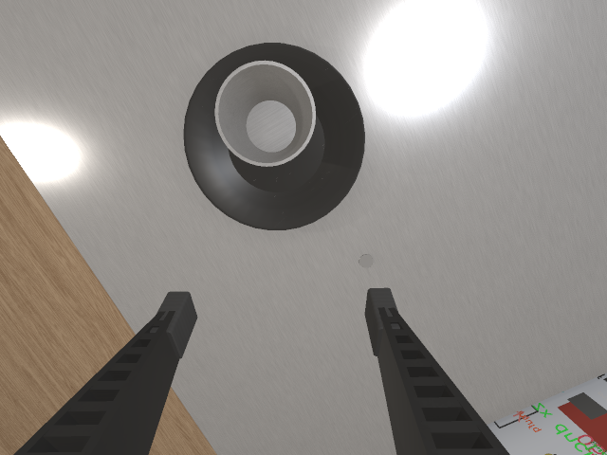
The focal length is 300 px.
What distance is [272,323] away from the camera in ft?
1.291

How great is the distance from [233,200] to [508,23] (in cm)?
36.8

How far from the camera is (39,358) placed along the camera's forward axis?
1.372 meters

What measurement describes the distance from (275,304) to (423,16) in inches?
14.92

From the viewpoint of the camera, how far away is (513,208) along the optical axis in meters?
0.376

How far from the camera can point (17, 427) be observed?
1.438 meters

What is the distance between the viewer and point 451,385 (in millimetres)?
84

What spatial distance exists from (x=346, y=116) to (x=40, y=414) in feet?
6.557

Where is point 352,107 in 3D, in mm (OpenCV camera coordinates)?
(53, -130, 322)

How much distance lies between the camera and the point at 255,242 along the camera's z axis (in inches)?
14.58

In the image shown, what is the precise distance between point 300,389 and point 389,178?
1.018 feet

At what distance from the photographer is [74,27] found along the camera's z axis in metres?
0.316

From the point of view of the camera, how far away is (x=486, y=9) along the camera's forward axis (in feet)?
1.080

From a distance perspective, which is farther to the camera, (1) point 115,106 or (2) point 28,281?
(2) point 28,281

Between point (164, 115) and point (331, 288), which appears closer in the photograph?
point (164, 115)

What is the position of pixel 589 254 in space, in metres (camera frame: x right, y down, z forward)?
(0.378, 0.036, 0.393)

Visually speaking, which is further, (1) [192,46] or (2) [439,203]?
(2) [439,203]
